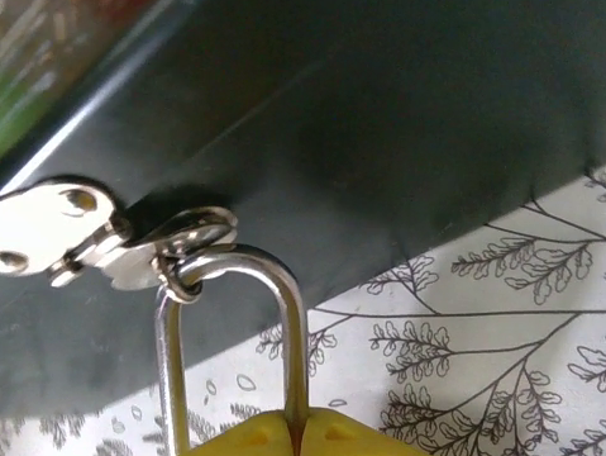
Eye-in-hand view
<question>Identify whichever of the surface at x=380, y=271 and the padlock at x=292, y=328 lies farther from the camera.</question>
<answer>surface at x=380, y=271</answer>
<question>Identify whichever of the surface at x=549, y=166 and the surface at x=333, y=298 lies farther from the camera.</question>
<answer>surface at x=333, y=298</answer>
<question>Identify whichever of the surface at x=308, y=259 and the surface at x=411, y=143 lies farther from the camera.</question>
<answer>surface at x=308, y=259</answer>
